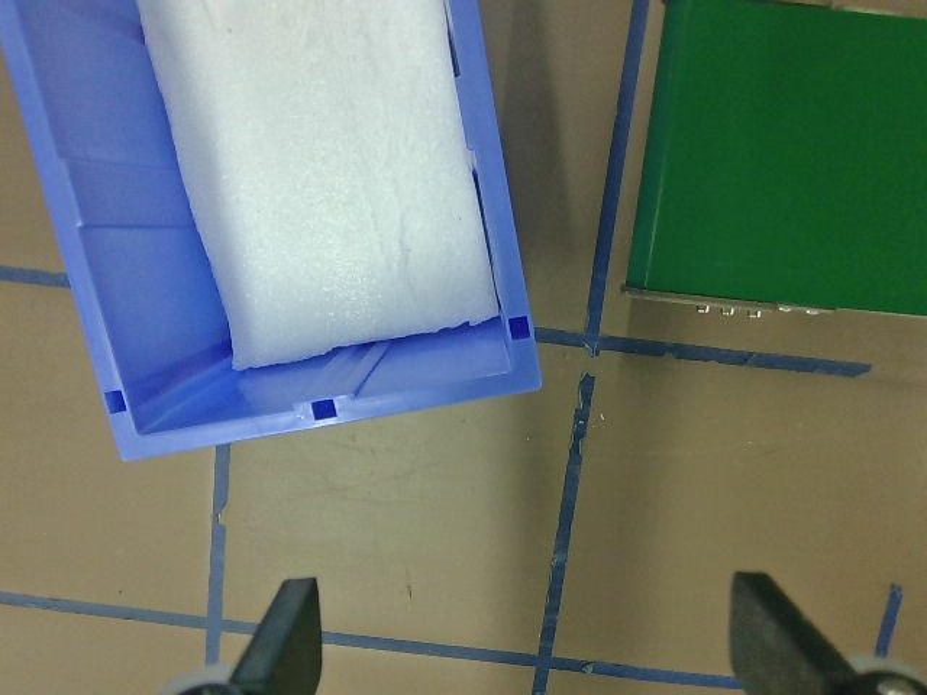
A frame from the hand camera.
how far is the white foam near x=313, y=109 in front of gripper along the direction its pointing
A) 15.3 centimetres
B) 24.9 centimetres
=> B) 24.9 centimetres
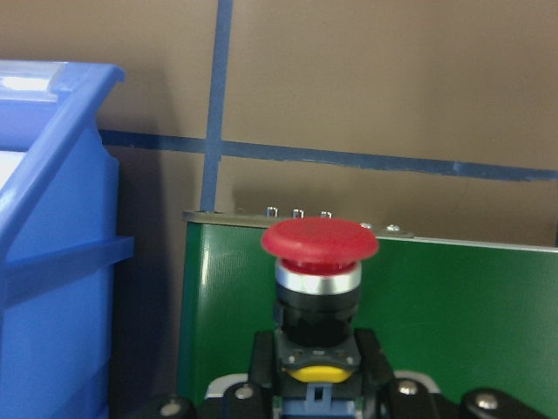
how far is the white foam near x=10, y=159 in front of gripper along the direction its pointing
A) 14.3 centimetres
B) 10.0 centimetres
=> B) 10.0 centimetres
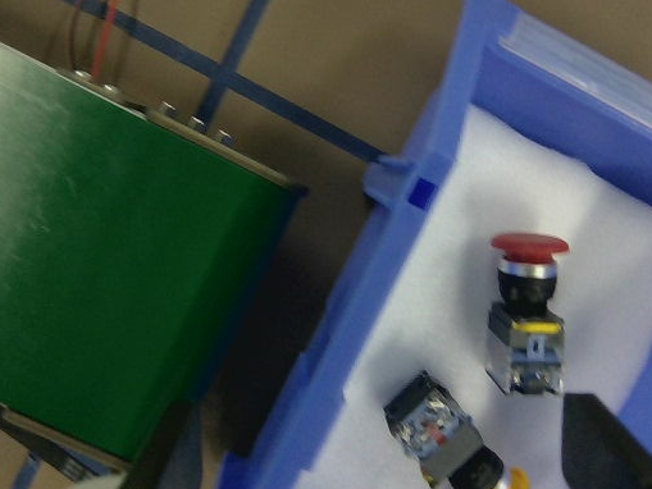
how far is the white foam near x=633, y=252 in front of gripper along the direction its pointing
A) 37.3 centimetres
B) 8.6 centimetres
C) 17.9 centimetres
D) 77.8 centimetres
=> C) 17.9 centimetres
